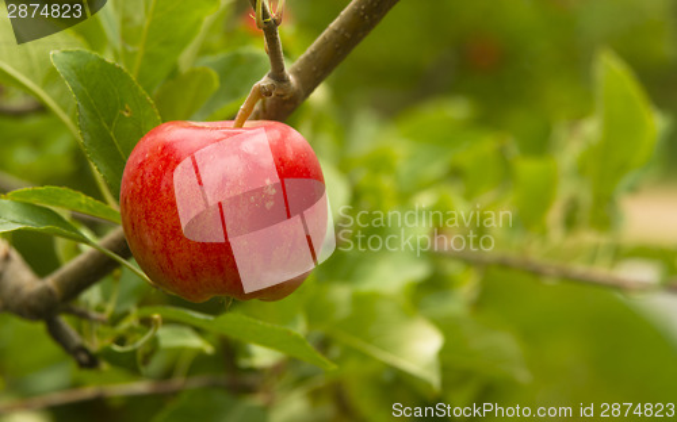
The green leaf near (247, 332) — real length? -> Around 79 millimetres
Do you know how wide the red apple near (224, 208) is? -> Around 70 millimetres
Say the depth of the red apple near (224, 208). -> Around 326 millimetres
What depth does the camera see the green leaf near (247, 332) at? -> Around 389 millimetres
